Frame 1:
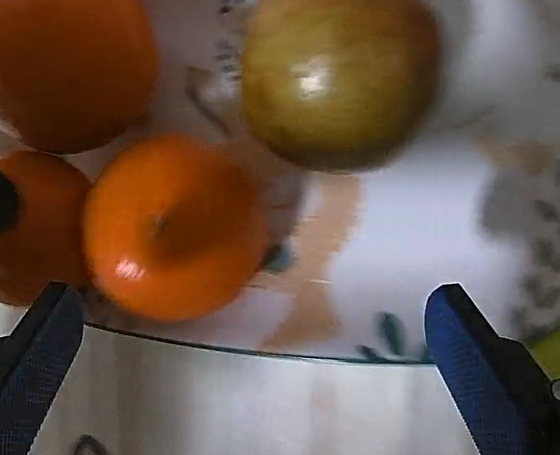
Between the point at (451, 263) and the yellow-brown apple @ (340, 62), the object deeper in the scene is the point at (451, 263).
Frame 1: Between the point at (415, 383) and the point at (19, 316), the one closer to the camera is the point at (415, 383).
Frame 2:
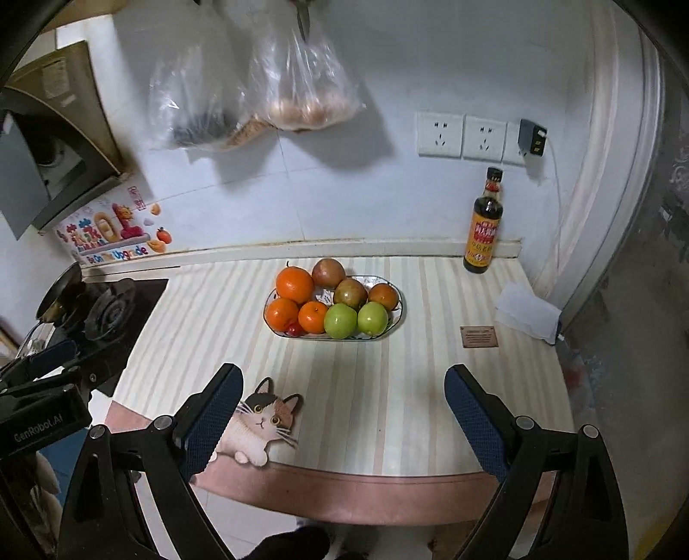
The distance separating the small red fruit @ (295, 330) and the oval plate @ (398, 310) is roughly twenty centimetres.
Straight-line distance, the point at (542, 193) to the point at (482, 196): eighteen centimetres.
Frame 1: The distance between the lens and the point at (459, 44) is sixteen centimetres.
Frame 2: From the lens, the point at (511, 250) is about fifty-nine centimetres away.
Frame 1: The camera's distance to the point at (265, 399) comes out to twenty centimetres.
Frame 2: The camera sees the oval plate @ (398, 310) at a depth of fifty-one centimetres.
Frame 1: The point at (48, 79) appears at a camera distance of fifteen centimetres.
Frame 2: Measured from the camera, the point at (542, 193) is forty-six centimetres away.
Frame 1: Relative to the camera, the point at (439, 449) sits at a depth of eighteen centimetres.
